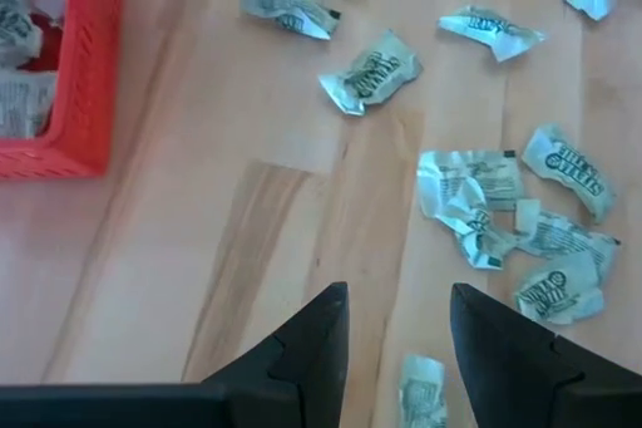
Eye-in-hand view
How far forward along the tool axis does the crinkly wrapper seen at <388, 67> sit relative to the gripper's fingertips?
A) 3 inches
B) 6 inches
-> B
Calculate the tool-frame translation, excluding approach, that aligns the gripper with the red latticed basket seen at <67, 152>.
A) left: 5 inches / up: 1 inch
B) right: 5 inches / down: 1 inch
C) right: 5 inches / up: 1 inch
D) left: 5 inches / down: 1 inch
-> A
In image space from the wrist cam, does the gripper go up or down toward the crinkly wrapper seen at <388, 67>?
A) up
B) down
-> A
